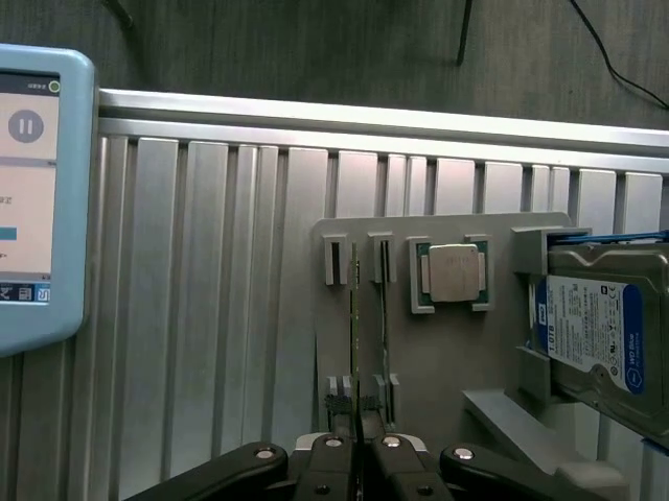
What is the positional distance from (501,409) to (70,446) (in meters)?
0.334

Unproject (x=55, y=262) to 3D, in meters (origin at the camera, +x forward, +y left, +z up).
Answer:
(0.293, 0.200, -0.005)

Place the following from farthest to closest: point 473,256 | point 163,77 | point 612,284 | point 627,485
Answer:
point 163,77 > point 473,256 > point 612,284 > point 627,485

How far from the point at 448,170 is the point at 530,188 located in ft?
0.235

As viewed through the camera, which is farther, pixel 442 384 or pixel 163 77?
pixel 163 77

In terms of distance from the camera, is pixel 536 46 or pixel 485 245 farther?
pixel 536 46

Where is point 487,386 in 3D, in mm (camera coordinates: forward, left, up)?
(328, -123, -106)

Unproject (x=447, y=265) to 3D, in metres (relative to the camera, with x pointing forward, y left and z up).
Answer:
(0.311, -0.086, -0.008)

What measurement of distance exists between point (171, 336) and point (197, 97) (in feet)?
0.628

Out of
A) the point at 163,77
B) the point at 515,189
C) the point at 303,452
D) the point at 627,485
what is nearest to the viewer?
the point at 303,452

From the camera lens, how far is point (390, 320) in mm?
322

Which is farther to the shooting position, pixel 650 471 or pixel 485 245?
pixel 650 471

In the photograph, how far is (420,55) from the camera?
3.892 ft

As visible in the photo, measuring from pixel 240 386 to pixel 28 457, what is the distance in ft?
0.579

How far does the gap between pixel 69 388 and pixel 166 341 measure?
3.45 inches

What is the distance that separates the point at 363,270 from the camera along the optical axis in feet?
1.058

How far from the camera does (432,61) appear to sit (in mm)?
1187

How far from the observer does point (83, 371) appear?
1.062ft

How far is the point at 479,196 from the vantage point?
33.8 cm

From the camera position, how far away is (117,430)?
1.065 ft

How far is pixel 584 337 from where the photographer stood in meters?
0.255

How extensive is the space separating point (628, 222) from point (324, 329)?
267 mm

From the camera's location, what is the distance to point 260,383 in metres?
0.328
